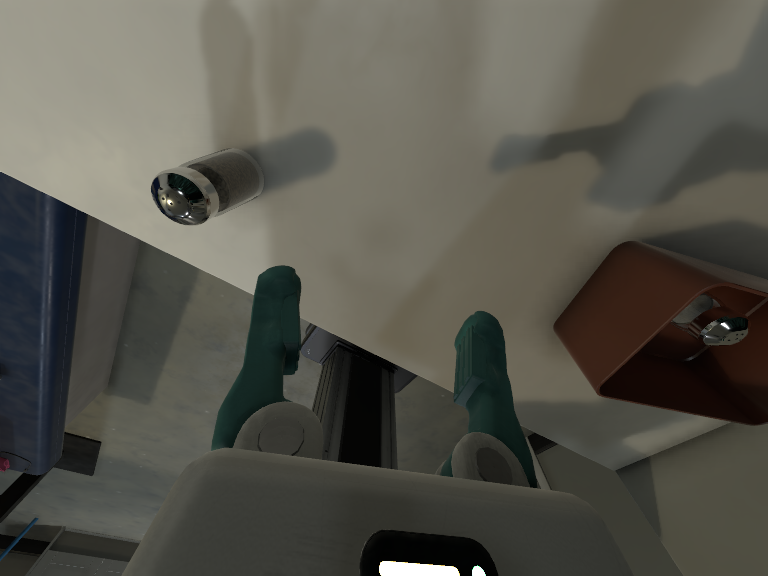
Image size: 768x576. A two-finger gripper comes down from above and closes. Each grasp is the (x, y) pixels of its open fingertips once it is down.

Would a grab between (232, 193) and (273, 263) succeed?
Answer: No

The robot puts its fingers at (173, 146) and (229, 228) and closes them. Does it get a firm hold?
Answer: Yes

